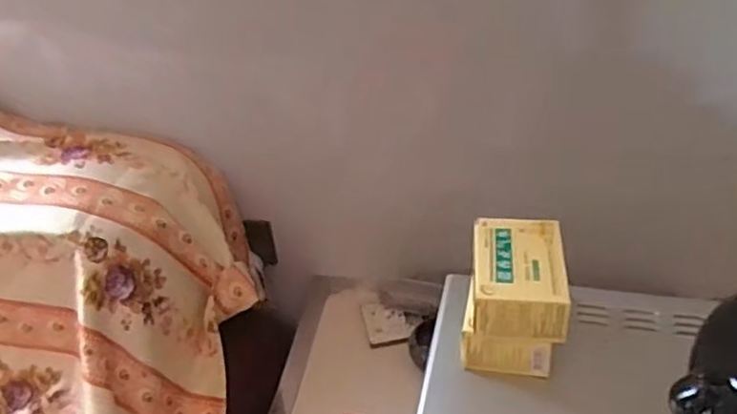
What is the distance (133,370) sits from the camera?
0.801 metres

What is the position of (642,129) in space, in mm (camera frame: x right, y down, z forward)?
(377, -107, 933)

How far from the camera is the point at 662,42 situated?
885 millimetres

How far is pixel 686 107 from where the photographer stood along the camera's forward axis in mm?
898

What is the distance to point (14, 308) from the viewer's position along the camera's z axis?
80.3 centimetres

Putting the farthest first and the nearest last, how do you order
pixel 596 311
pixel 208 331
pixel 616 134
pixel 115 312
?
1. pixel 616 134
2. pixel 208 331
3. pixel 115 312
4. pixel 596 311

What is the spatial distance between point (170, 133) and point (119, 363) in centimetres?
67.6

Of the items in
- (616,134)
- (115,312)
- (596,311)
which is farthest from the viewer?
(616,134)

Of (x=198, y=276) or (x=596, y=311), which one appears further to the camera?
(x=198, y=276)

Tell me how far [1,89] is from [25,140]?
199mm

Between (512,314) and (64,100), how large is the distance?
0.964 m

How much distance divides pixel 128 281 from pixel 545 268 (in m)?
0.496

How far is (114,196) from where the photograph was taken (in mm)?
827

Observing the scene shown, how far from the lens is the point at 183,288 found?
0.845 meters

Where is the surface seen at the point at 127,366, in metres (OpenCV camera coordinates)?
(-0.282, 0.187, 0.794)

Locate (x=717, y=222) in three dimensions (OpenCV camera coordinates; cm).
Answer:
(46.4, 2.1, 90.5)

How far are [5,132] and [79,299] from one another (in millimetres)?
319

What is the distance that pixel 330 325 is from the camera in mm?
987

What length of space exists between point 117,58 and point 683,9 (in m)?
0.947

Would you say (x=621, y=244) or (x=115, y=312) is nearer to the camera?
(x=115, y=312)

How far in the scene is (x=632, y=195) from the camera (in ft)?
3.136

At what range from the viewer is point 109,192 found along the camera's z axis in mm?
828
